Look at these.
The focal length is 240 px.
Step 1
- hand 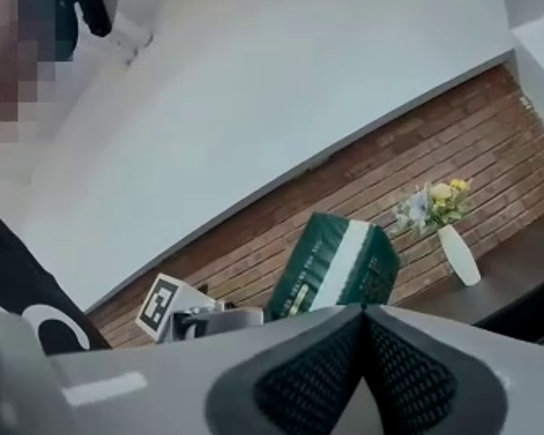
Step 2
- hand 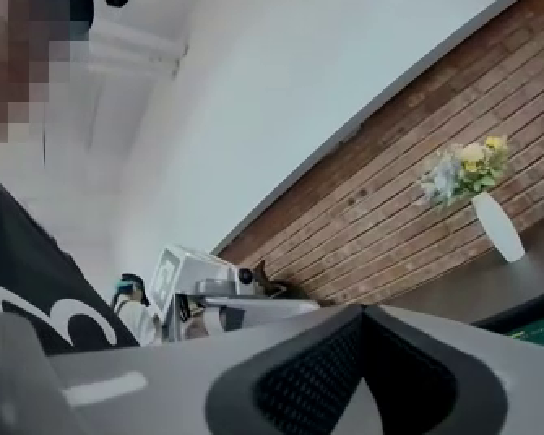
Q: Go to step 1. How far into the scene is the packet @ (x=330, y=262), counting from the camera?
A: The packet @ (x=330, y=262) appears at a camera distance of 18 cm.
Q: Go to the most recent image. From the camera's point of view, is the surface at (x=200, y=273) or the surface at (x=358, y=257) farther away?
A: Measured from the camera, the farther of the surface at (x=358, y=257) and the surface at (x=200, y=273) is the surface at (x=358, y=257).
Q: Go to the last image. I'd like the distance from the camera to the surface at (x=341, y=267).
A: The camera is separated from the surface at (x=341, y=267) by 108 cm.
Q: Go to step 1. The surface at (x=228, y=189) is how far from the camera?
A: The surface at (x=228, y=189) is at a depth of 107 cm.
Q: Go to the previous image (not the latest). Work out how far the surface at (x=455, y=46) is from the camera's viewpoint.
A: The surface at (x=455, y=46) appears at a camera distance of 62 cm.
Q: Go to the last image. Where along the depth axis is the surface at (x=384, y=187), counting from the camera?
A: Measured from the camera, the surface at (x=384, y=187) is 87 cm away.
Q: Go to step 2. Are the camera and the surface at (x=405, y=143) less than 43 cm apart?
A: No.
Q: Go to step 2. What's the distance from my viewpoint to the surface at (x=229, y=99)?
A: The surface at (x=229, y=99) is at a depth of 127 cm.
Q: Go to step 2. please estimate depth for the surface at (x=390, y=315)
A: Judging by eye, the surface at (x=390, y=315) is 9 cm from the camera.
